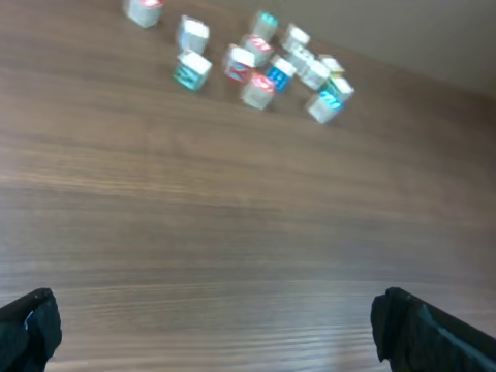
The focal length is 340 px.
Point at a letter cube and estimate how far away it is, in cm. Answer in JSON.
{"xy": [239, 58], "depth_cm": 44.6}
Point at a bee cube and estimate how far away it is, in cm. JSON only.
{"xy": [145, 19], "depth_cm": 44.5}
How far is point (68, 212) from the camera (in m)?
0.277
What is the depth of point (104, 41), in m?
0.402
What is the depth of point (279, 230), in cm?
35.5
